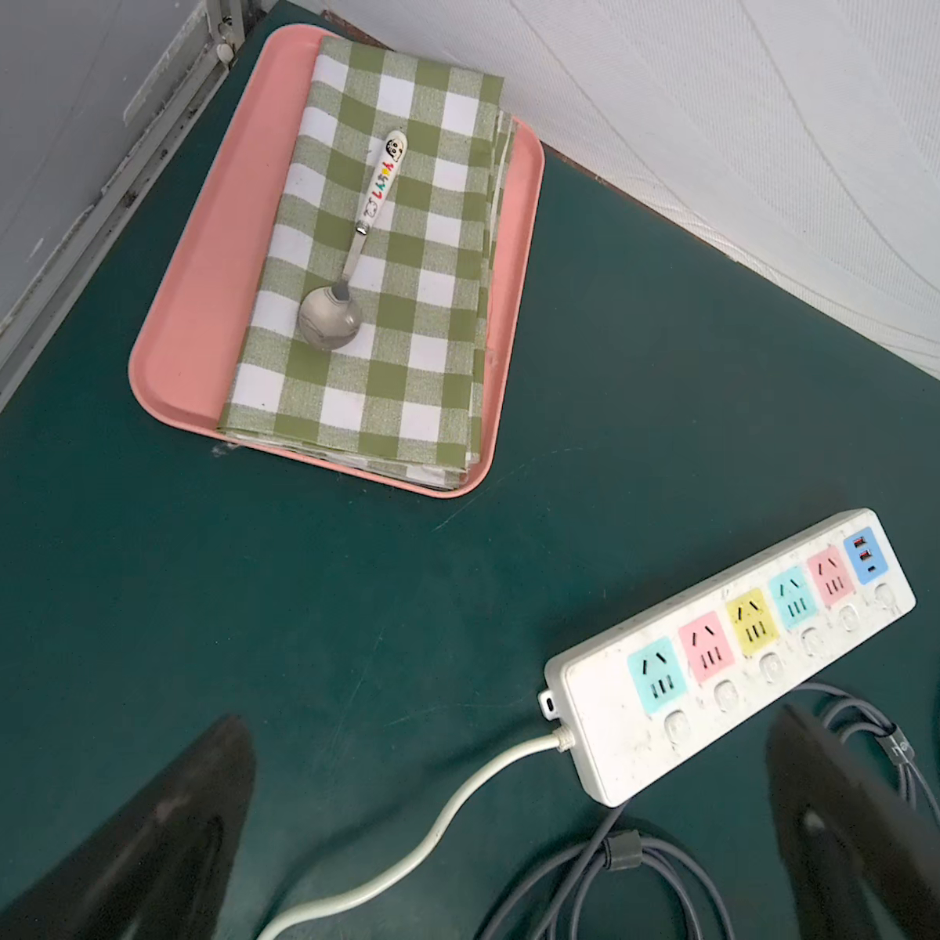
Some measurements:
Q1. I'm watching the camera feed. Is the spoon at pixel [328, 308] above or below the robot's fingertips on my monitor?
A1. In the photo, the spoon at pixel [328, 308] is above the robot's fingertips.

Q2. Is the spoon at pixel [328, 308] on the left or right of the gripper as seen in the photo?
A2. It's left for the spoon at pixel [328, 308].

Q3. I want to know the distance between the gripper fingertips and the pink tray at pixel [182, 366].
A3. 30.3 cm away.

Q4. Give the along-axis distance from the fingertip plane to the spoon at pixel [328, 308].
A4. 27.1 cm or so.

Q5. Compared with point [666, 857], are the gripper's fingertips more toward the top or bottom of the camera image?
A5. The gripper's fingertips are nearer the top of the camera image than point [666, 857].

